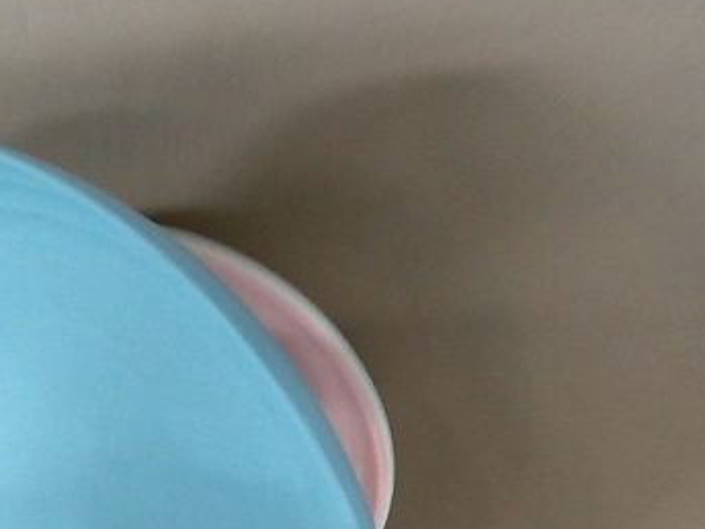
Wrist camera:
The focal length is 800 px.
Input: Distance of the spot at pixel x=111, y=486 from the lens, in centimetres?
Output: Approximately 16.6 centimetres.
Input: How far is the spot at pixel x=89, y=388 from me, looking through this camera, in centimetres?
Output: 16.0 centimetres.
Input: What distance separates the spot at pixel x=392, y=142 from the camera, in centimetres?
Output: Depth: 29.3 centimetres.
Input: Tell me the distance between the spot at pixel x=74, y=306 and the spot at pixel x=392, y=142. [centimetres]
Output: 16.1 centimetres or so.
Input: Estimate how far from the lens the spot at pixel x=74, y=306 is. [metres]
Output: Close to 0.155 metres.
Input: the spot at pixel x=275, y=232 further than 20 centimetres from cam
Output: yes
